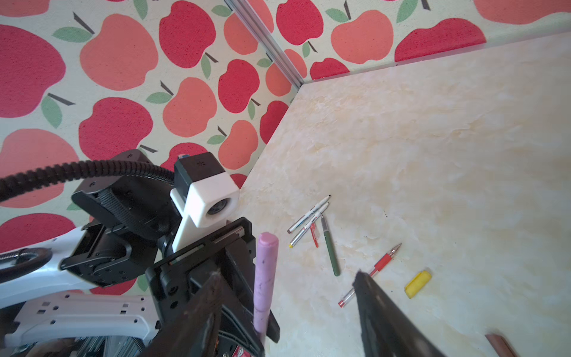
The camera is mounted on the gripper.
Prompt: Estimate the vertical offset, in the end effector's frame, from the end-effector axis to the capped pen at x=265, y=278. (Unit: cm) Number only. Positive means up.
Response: -2.2

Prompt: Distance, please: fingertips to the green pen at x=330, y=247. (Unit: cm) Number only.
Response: 31.8

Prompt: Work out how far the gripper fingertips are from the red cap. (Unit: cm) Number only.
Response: 34.9

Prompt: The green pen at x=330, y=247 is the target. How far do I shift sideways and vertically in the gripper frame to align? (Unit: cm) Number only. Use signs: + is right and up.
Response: [8.6, -21.3]

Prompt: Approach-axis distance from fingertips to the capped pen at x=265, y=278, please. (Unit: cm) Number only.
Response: 1.9

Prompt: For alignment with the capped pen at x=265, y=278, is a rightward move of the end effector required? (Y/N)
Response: N

